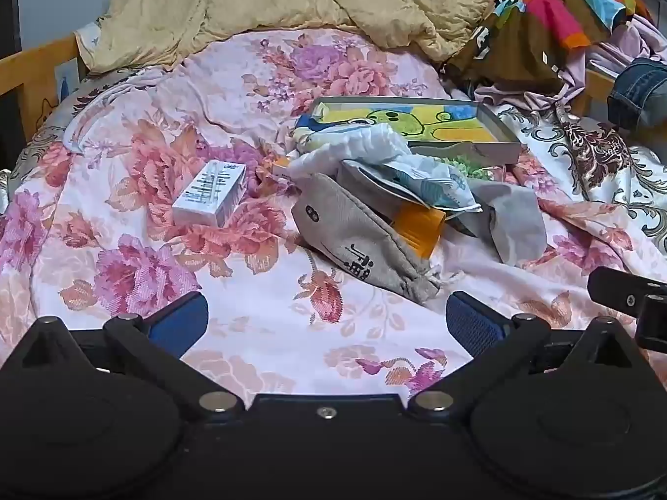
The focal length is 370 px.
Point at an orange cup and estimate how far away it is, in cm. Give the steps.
Position in the image: (419, 226)
Edges: (394, 218), (438, 237)
Size in the image = √((438 - 394)² + (237 - 218)²) = 48 px
True size ≈ 4.8 cm
Depth = focal length × true size / size in the image = 370 × 4.8 / 48 = 37.0 cm
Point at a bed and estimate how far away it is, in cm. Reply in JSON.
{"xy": [274, 340], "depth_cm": 25.0}
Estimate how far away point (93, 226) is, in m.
0.302
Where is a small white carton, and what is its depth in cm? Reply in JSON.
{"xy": [211, 193], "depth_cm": 39.4}
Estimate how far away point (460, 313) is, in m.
0.121
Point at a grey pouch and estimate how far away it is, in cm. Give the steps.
Position in the image: (363, 241)
Edges: (299, 196), (429, 298)
Size in the image = √((429 - 299)² + (298 - 196)²) = 165 px
True size ≈ 13.5 cm
Depth = focal length × true size / size in the image = 370 × 13.5 / 165 = 30.3 cm
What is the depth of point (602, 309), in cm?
26.3
